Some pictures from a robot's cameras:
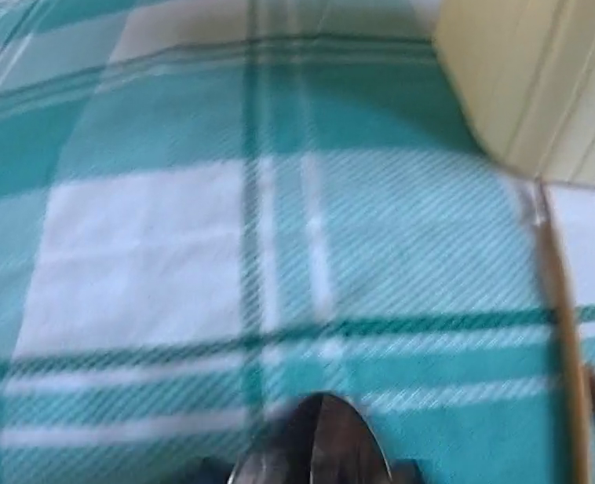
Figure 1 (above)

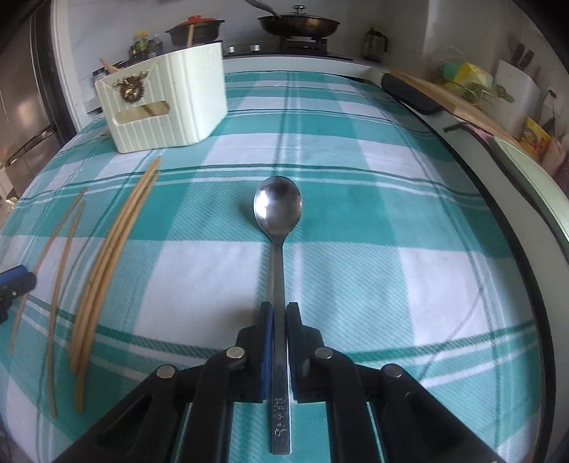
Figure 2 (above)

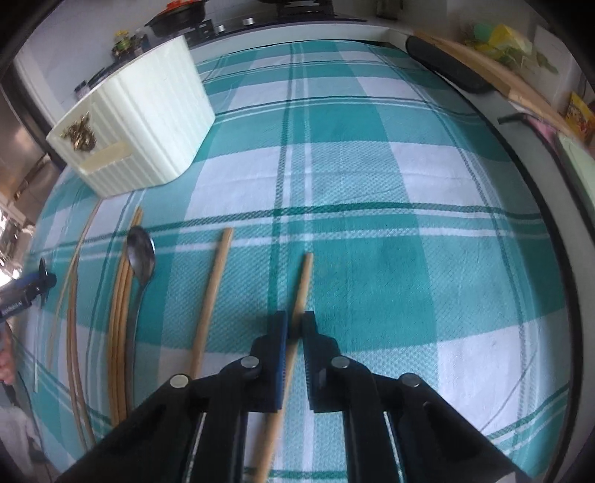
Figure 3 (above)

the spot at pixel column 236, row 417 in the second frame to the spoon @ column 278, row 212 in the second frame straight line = 0.13 meters.
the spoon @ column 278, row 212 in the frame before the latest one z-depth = 0.16 meters.
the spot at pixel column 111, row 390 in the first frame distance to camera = 0.13 meters.
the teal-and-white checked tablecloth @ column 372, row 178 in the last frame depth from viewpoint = 0.16 meters.
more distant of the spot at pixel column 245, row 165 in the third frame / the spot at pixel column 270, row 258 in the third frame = The spot at pixel column 245, row 165 in the third frame.
